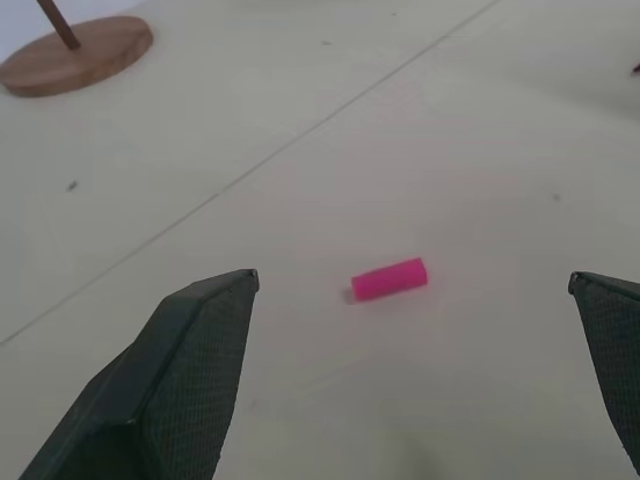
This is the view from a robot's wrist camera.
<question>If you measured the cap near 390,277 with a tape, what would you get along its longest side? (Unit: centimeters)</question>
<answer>3.1 centimetres</answer>
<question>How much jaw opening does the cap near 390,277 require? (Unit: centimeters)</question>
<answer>1.2 centimetres</answer>
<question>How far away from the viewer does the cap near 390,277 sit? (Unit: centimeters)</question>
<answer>18.9 centimetres</answer>
